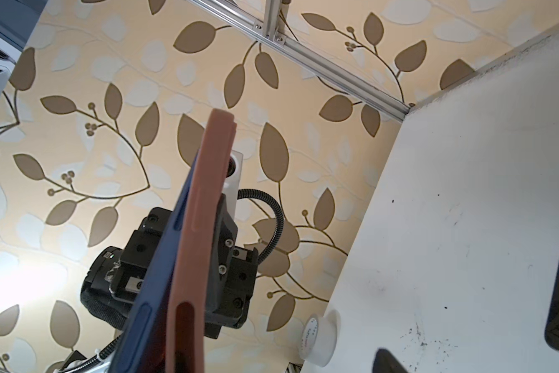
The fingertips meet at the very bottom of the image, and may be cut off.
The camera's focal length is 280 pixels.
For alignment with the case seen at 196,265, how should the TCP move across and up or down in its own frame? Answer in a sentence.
The sideways and vertical offset from the gripper's axis to the case seen at 196,265 is 2.4cm to the left and 3.2cm up.
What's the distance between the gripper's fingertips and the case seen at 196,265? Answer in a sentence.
From the end effector fingertips to the case seen at 196,265 it is 4.1cm.
